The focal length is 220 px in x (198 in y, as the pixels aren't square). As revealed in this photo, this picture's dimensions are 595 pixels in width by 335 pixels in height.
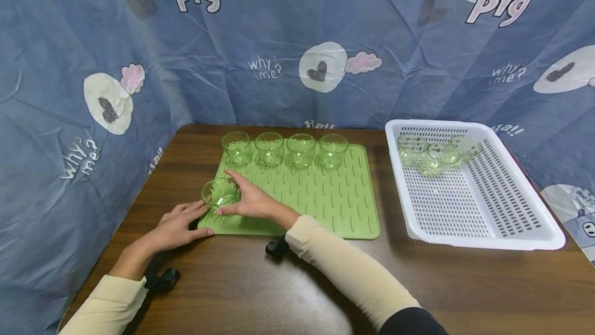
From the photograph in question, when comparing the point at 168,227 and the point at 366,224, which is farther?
the point at 366,224

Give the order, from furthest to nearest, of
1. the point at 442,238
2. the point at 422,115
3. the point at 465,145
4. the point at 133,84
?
the point at 422,115 > the point at 465,145 > the point at 133,84 > the point at 442,238

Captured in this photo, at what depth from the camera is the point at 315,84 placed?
560 mm

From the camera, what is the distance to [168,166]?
0.622 m

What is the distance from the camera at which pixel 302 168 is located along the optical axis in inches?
23.77

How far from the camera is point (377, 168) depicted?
23.89 inches

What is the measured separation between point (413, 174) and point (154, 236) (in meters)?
0.574

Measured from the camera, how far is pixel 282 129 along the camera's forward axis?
2.337 ft

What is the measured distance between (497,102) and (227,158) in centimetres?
75.3

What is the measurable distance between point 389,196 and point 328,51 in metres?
0.399

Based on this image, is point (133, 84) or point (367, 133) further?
point (367, 133)

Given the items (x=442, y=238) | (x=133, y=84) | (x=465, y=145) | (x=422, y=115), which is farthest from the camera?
(x=422, y=115)

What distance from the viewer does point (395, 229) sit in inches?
19.68

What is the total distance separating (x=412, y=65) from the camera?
555 mm

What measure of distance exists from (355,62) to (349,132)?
229mm

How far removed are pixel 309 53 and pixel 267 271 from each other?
515 millimetres

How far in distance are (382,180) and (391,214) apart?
10.4 cm

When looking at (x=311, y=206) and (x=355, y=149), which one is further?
(x=355, y=149)

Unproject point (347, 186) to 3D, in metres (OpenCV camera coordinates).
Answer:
(0.106, 0.056, 0.570)

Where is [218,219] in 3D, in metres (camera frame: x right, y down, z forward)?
(-0.194, 0.131, 0.506)

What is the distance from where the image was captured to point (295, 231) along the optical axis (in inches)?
14.61

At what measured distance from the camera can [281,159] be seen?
2.025ft

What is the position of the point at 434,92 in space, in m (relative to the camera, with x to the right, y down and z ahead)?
(0.341, -0.220, 0.593)
